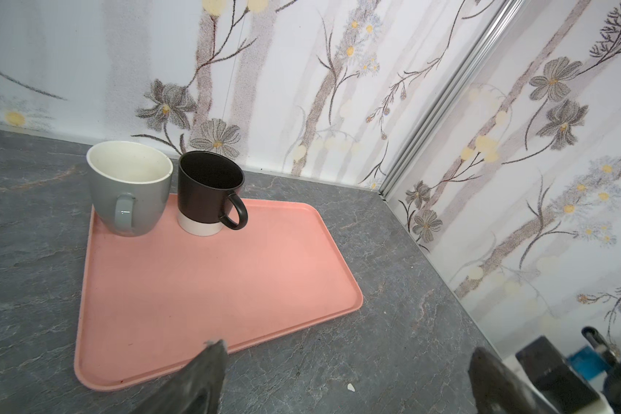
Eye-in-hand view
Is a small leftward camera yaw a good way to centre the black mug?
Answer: yes
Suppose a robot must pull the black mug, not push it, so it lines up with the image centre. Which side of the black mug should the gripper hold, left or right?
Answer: right
